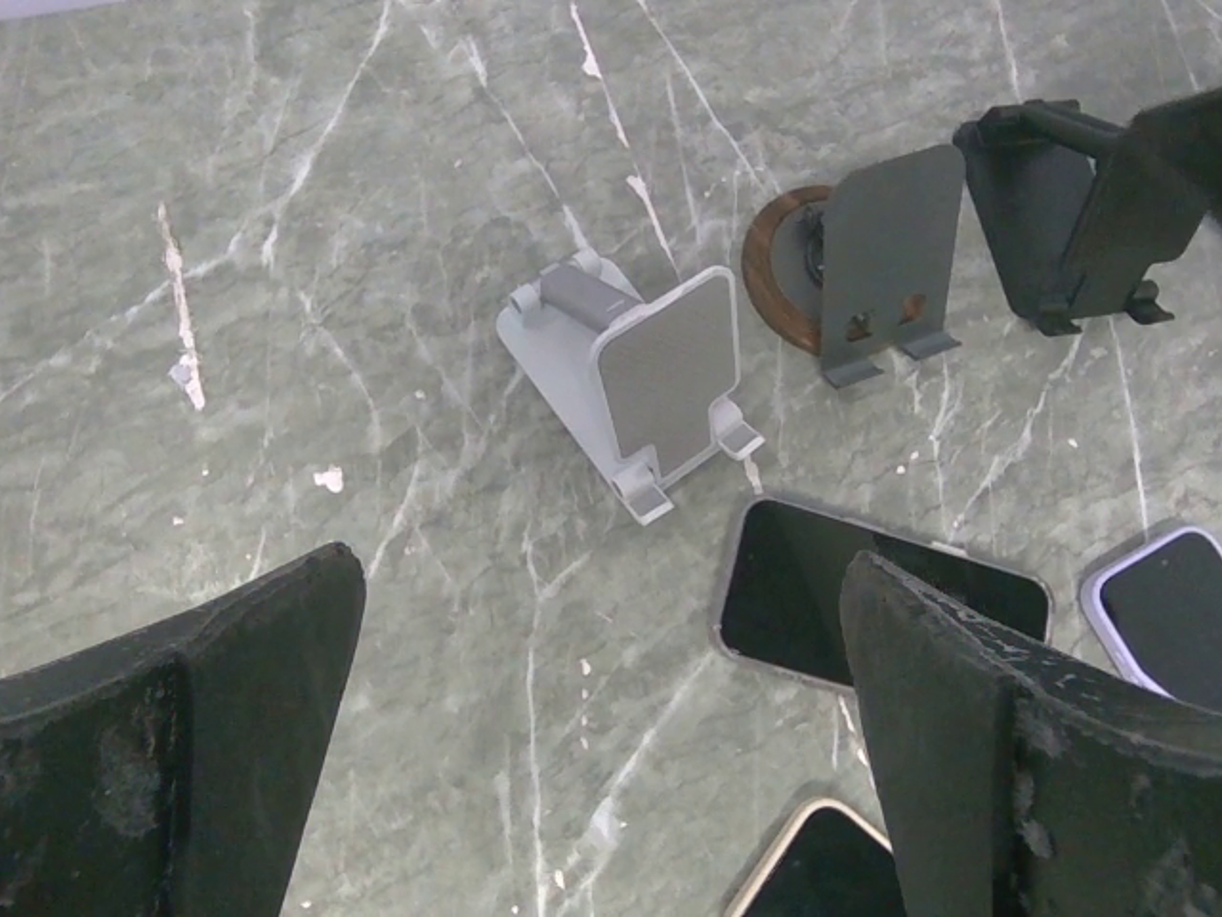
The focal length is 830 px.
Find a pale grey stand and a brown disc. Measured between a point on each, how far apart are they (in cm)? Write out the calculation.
Pale grey stand: pixel (631, 362), depth ≈ 29.8 cm
Brown disc: pixel (787, 319), depth ≈ 39.7 cm
Gap in the image plane ≈ 8.2 cm
Depth gap = 39.7 - 29.8 = 9.9 cm
Straight-line distance = √(gap in the image plane² + depth gap²) = √(8.2² + 9.9²) = 12.9 cm
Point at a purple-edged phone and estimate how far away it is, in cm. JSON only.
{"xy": [1188, 635], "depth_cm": 37.4}
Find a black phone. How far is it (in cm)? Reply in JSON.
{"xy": [778, 625], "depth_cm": 35.4}
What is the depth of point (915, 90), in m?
0.454
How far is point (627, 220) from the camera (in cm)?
40.8
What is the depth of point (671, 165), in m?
0.421
